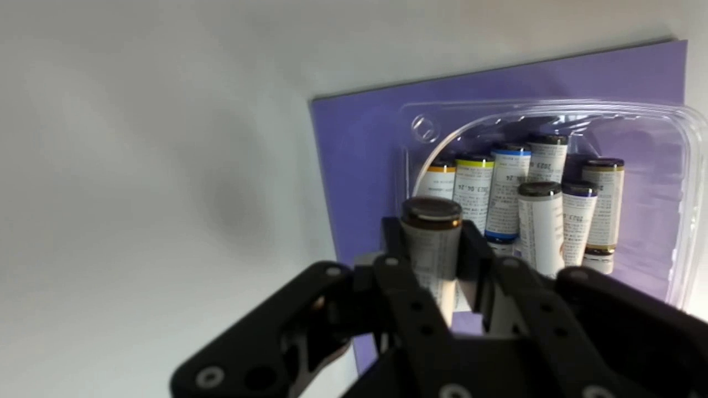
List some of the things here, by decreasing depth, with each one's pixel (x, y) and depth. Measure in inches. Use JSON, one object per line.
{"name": "clear plastic container", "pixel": [662, 148], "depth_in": 11.2}
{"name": "purple paper sheet", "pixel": [358, 139], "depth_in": 10.0}

